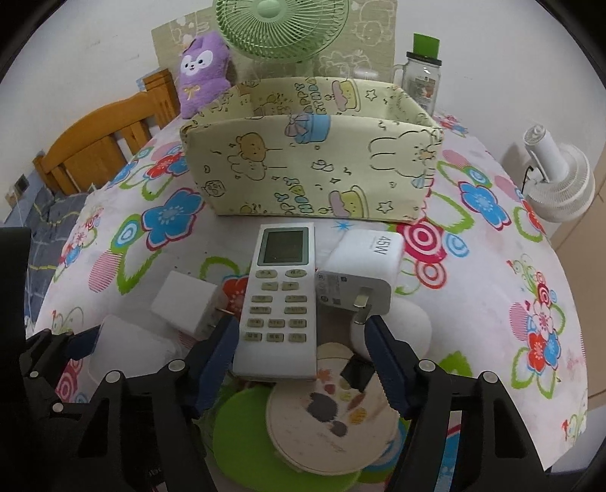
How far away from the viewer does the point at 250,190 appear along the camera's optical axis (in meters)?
0.184

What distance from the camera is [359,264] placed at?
0.129 metres

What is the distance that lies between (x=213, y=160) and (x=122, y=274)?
0.493ft

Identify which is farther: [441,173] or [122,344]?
[441,173]

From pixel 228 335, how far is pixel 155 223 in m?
0.198

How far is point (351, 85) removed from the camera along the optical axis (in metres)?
0.212

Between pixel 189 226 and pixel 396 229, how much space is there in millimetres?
200

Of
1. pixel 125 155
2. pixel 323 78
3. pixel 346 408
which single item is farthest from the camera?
pixel 125 155

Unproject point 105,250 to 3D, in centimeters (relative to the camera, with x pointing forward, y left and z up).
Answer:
(20.9, 23.7, 1.1)

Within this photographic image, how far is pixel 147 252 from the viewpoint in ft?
0.658

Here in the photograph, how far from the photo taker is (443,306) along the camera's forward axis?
0.153 metres

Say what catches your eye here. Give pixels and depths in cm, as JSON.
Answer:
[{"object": "white air-conditioner remote", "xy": [280, 299], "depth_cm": 13.5}, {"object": "white charger cube", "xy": [187, 303], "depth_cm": 14.1}]

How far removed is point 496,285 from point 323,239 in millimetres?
168

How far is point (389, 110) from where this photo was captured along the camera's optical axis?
0.719 feet

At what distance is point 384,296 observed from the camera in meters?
0.121

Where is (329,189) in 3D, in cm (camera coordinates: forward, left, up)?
(17.3, -2.1, 5.3)

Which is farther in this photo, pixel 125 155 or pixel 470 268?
pixel 125 155

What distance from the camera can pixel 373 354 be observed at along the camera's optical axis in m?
0.097
